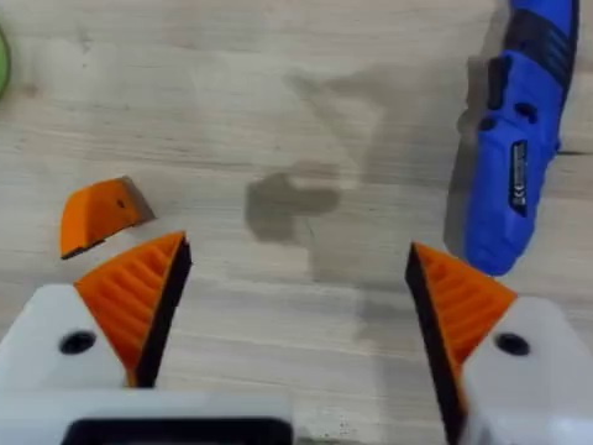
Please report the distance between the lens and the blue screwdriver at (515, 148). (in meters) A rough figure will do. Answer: 0.30
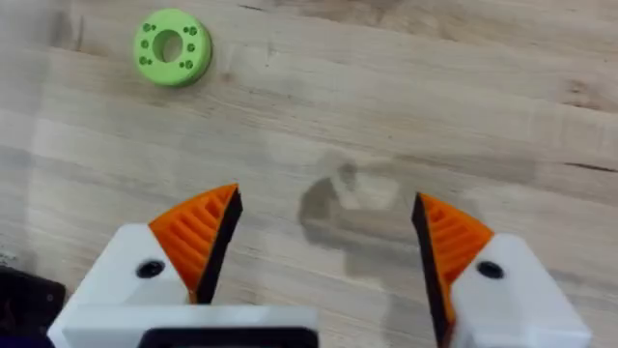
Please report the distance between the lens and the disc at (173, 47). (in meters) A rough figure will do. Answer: 0.42
